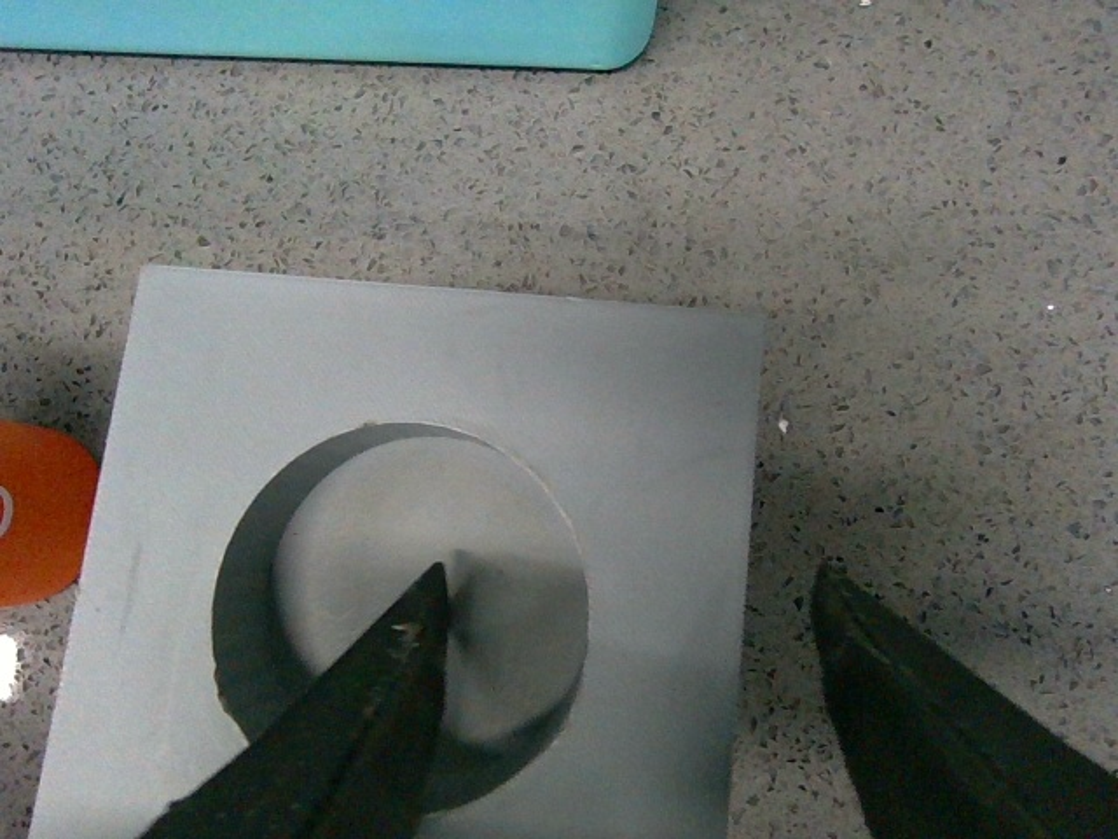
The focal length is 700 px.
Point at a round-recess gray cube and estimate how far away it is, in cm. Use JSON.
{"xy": [662, 401], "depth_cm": 9.3}
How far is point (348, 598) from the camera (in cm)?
10.2
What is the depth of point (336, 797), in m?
0.061
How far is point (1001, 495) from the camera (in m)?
0.166
